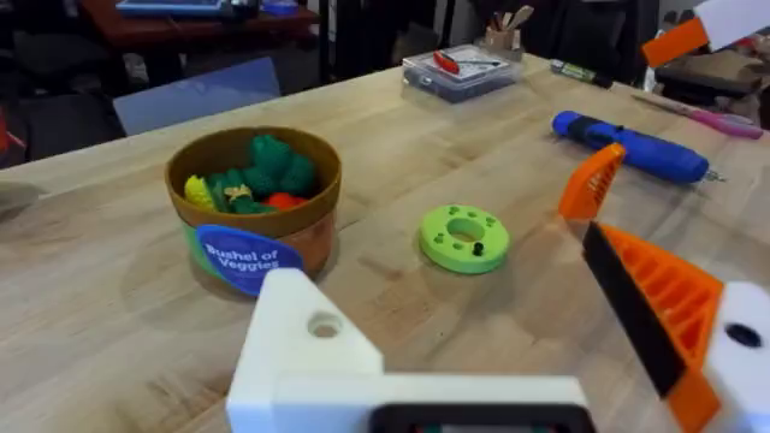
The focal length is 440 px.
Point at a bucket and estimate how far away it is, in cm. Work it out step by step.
Pixel: (301, 226)
Opposite edges: (172, 203), (337, 201)
Apparent size = sqrt((337 - 172)**2 + (203 - 201)**2) = 165 px
Actual size ~ 12.0 cm
Distance = focal length * actual size / apparent size = 440 * 12.0 / 165 = 32.0 cm
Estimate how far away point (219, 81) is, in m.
1.547
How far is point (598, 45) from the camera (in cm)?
174.5
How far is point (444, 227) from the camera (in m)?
0.438
